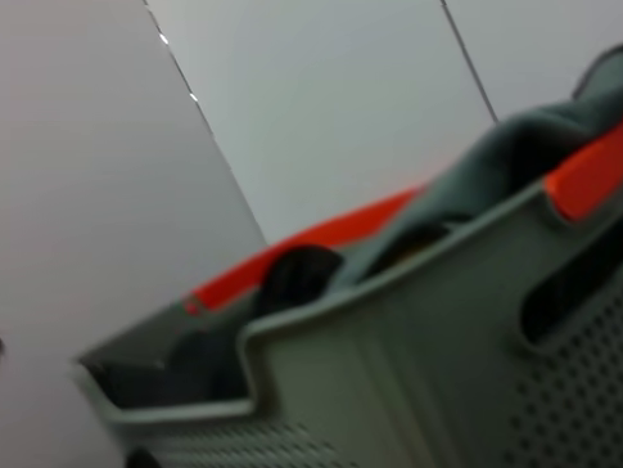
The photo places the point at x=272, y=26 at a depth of 683 mm.
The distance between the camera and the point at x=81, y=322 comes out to 761 mm.
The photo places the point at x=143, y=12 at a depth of 845 mm.
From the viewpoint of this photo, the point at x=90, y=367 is 513 mm away.
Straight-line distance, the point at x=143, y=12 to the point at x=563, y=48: 522 mm.
